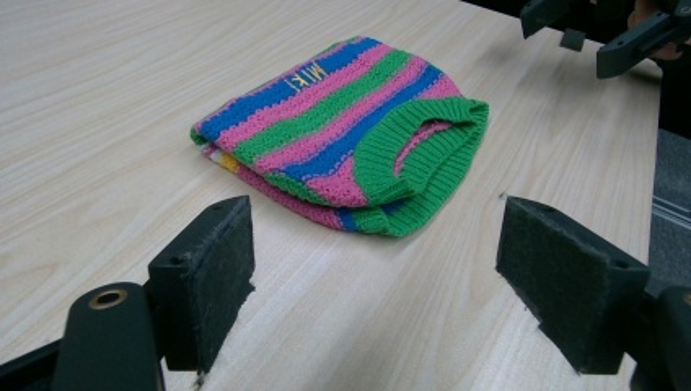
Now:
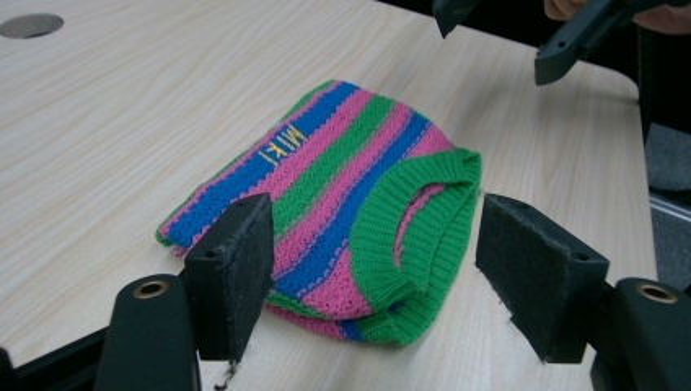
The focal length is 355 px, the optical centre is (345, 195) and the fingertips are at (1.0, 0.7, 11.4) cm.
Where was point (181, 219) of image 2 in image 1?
[213, 119]
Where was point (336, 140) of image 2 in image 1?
[355, 81]
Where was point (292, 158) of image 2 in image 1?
[313, 88]
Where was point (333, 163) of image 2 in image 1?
[349, 97]
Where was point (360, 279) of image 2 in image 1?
[360, 178]
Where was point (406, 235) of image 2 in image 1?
[408, 158]
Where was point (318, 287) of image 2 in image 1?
[322, 178]
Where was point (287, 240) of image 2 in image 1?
[300, 143]
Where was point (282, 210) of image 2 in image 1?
[299, 124]
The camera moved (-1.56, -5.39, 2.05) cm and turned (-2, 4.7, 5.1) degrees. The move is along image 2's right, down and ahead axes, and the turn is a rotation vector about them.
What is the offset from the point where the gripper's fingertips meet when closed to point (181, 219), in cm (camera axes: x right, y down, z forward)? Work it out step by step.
Same point in image 1: (213, 119)
Lens distortion: small
Without the rotation = (213, 119) rotated by (2, -4.7, -5.1) degrees = (170, 117)
Shift in y = 117 - 219 = -102 px
Pixels from centre = 117 - 195 = -78 px
Depth = (focal length * move down - pixels from centre * move ahead) / shift = (355 * (-5.39) - (-78) * 2.05) / (-102) = (-1913.45 - (-159.9)) / (-102) = -1753.55 / (-102) = 17.2 cm
Right of the camera = (x - centre x) * depth / focal length = (181 - 345) * 17.2 / 355 = -7.9 cm
Down from the camera = (y - centre y) * depth / focal length = (219 - 195) * 17.2 / 355 = 1.2 cm
From the fingertips = (right, down, depth) - fingertips = (-7.9, 1.2, 17.2) - (1.0, 0.7, 11.4) = (-8.9, 0.5, 5.8) cm
Between the fingers? no
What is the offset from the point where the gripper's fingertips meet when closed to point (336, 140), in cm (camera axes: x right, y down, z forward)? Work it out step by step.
Same point in image 1: (355, 81)
Lens distortion: small
Without the rotation = (355, 81) rotated by (2, -4.7, -5.1) degrees = (315, 68)
Shift in y = 68 - 140 = -72 px
Pixels from centre = 68 - 195 = -127 px
Depth = (focal length * move down - pixels from centre * move ahead) / shift = (355 * (-5.39) - (-127) * 2.05) / (-72) = (-1913.45 - (-260.35)) / (-72) = -1653.1 / (-72) = 23.0 cm
Right of the camera = (x - centre x) * depth / focal length = (336 - 345) * 23.0 / 355 = -0.6 cm
Down from the camera = (y - centre y) * depth / focal length = (140 - 195) * 23.0 / 355 = -3.6 cm
From the fingertips = (right, down, depth) - fingertips = (-0.6, -3.6, 23.0) - (1.0, 0.7, 11.4) = (-1.6, -4.3, 11.6) cm
Between the fingers? no
